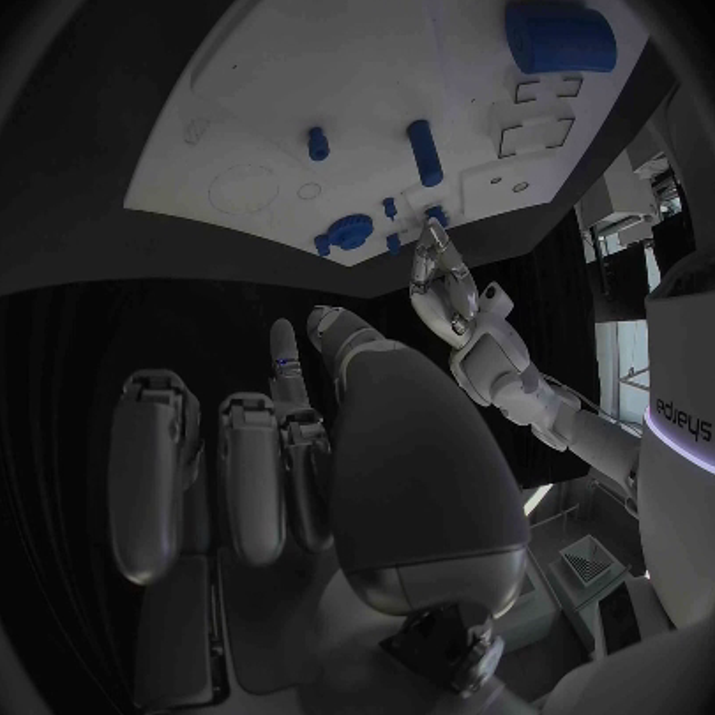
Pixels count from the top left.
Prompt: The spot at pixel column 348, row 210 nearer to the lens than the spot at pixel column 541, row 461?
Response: Yes.

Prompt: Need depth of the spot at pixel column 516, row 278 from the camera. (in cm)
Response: 130

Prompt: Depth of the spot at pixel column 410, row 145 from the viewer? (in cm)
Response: 16

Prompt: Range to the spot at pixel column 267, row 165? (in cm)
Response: 16

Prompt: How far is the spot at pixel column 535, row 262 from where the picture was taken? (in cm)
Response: 124

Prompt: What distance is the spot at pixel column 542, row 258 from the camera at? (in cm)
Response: 122

